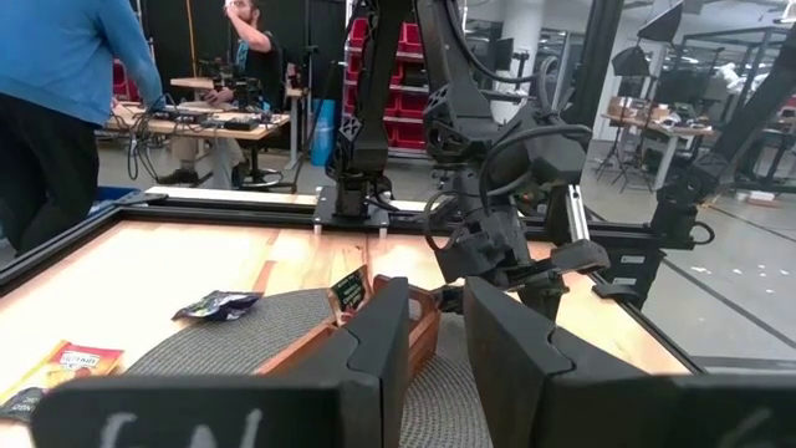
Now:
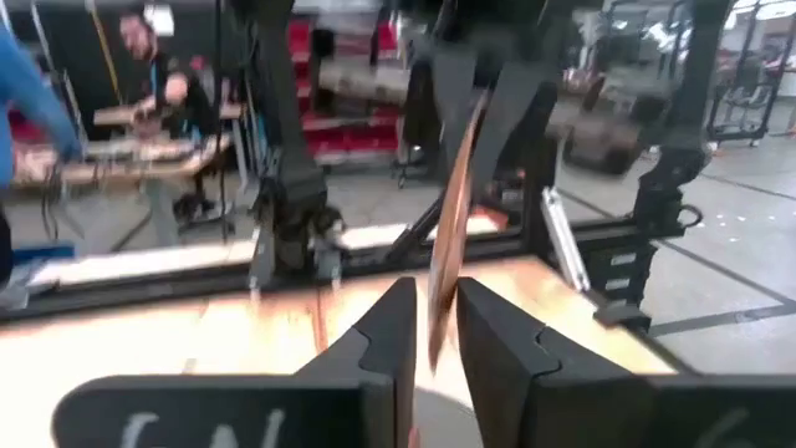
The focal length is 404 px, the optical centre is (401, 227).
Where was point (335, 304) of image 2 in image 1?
[379, 246]
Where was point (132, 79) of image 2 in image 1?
[208, 52]
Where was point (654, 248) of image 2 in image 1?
[663, 254]
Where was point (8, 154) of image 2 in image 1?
[110, 100]
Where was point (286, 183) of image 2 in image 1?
[356, 148]
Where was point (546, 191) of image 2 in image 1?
[572, 187]
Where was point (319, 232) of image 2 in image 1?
[374, 193]
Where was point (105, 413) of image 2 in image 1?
on the gripper
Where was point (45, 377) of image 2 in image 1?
[165, 255]
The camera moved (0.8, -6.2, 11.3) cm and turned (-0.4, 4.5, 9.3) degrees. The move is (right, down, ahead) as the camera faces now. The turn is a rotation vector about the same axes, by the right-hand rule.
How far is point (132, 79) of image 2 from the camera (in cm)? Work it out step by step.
In image 1: (208, 52)
Lens distortion: small
Corrected for the turn = (208, 52) rotated by (0.4, -4.5, -9.3) degrees = (139, 78)
Parallax in x = 139 − 132 = 7 px, too small to triangulate
Depth by eye ≈ 392.9 cm
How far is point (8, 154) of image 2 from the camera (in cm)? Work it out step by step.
In image 1: (110, 100)
Lens distortion: small
Corrected for the turn = (110, 100) rotated by (0.4, -4.5, -9.3) degrees = (40, 143)
Parallax in x = 40 − 8 = 32 px
Pixels from centre = 40 − 401 = -361 px
Depth = (focal length × move right − pixels from centre × move ahead) / parallax = (404 × 0.8 − (-361) × 11.3) / 32 = (323.2 − (-4079.3)) / 32 = 4402.5 / 32 = 137.6 cm
